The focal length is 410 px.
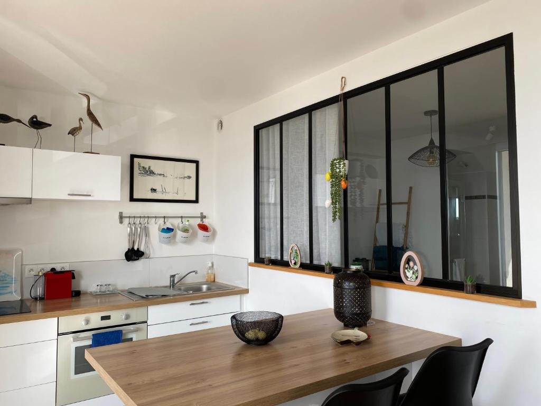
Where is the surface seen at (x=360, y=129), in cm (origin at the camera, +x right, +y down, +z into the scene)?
(60, -49, 277)

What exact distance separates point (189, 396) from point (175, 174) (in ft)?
9.68

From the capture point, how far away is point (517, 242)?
6.17 ft

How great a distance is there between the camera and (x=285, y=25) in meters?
2.28

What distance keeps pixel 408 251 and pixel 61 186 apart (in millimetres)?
2527

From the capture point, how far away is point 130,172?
3803 millimetres

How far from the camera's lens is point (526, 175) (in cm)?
186

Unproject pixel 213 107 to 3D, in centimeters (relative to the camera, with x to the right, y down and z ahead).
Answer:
(-53, -89, 385)

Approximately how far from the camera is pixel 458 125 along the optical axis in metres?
2.20

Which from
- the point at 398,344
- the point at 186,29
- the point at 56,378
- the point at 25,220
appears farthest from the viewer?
the point at 25,220

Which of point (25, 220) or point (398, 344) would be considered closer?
point (398, 344)

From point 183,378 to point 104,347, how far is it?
23.0 inches

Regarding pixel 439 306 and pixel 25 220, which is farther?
pixel 25 220

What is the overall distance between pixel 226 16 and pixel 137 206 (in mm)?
2203

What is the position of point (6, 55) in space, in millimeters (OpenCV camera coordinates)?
(-1695, -947, 2654)

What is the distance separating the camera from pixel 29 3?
6.71 ft

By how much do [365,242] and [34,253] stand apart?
2601 mm

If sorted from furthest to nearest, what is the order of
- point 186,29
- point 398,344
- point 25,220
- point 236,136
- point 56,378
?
point 236,136
point 25,220
point 56,378
point 186,29
point 398,344

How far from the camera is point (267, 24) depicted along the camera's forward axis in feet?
7.45

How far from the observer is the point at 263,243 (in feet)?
11.9

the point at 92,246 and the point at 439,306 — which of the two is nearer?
the point at 439,306

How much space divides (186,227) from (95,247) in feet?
2.73

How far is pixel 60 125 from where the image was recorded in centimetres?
350
